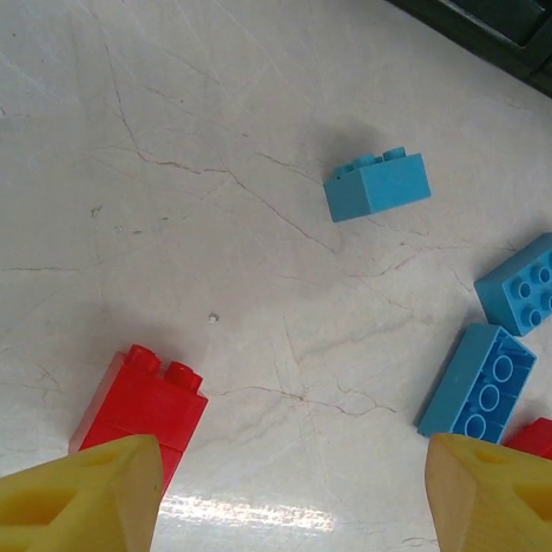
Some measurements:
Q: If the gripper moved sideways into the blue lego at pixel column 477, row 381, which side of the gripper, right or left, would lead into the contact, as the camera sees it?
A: Right
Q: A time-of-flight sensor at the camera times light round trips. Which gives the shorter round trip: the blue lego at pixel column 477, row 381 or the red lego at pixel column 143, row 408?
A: The red lego
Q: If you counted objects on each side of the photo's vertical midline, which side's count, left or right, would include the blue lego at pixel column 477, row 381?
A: Right
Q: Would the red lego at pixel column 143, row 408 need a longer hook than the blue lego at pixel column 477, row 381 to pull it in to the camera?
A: No
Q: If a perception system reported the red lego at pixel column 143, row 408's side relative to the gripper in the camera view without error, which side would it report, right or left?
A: Left
